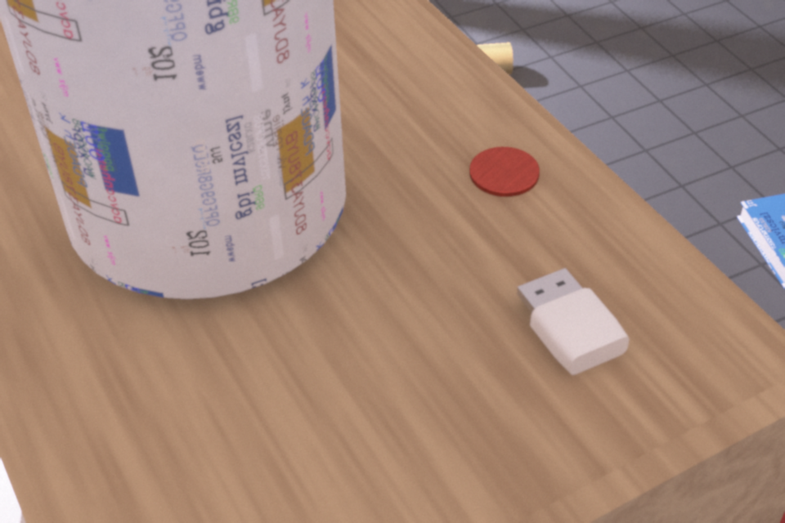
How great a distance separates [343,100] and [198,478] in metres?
0.14

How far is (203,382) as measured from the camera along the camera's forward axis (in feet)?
0.89

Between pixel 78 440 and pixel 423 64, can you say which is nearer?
pixel 78 440

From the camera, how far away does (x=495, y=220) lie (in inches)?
12.14

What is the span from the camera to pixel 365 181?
321mm

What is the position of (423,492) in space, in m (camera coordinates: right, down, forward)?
(0.007, 0.050, 0.249)

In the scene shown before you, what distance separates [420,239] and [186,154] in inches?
3.07

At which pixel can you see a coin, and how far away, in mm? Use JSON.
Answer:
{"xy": [504, 172], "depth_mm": 319}

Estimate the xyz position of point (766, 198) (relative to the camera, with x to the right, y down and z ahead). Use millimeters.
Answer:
(283, -48, 862)

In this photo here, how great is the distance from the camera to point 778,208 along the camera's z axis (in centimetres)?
85.3

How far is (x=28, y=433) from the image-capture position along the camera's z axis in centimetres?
26.2

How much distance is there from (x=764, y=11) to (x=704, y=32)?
7.0 cm

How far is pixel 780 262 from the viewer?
0.82m

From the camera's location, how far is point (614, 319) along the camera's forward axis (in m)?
0.27

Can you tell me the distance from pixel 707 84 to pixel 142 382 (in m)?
0.81

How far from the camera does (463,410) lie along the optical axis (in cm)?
26.4

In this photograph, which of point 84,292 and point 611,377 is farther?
point 84,292
